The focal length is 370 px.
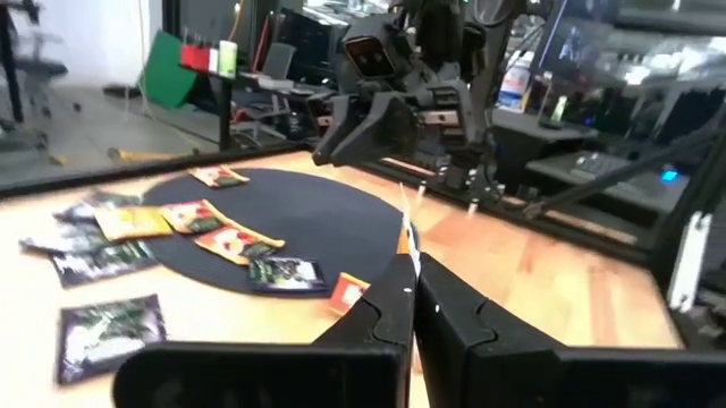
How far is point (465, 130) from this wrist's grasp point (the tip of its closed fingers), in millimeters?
228

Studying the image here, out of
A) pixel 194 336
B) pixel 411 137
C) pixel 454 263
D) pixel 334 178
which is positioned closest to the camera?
pixel 194 336

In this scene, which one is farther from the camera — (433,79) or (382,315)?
(433,79)

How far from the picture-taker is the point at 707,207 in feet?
1.83

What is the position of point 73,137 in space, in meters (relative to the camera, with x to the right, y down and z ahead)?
(-2.297, -0.546, 2.848)

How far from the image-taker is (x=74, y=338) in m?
0.26

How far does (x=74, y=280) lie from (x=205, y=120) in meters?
4.37

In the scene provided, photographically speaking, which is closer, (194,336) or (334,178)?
(194,336)

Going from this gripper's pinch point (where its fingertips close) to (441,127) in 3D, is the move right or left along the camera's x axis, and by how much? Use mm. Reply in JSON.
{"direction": "right", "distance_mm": 57}

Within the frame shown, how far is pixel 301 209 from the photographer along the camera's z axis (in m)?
0.56

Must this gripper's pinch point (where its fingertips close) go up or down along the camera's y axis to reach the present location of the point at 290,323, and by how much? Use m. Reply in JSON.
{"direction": "down", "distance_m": 0.084}

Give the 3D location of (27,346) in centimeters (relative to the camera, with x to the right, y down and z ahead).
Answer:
(-23.3, 9.6, 25.0)

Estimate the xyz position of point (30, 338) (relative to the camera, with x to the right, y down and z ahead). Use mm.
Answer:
(-237, 92, 256)

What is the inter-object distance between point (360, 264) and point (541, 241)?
1.248 ft

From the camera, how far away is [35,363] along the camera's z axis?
0.24 metres

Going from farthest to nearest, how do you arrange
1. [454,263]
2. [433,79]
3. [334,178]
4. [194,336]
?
[334,178] > [454,263] > [433,79] > [194,336]

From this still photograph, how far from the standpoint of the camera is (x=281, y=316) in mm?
331

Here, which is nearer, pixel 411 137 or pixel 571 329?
pixel 411 137

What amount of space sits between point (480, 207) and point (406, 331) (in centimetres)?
70.4

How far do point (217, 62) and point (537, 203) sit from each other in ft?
9.03

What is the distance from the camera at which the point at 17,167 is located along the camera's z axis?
7.435ft

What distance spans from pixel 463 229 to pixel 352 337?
593 millimetres

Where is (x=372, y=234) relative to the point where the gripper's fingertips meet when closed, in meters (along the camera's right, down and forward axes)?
(-0.001, 0.019, 0.416)

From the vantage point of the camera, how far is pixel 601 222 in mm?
843

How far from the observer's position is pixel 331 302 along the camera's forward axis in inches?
13.96

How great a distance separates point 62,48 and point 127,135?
68.90 inches

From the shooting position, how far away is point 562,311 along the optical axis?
1.450 feet
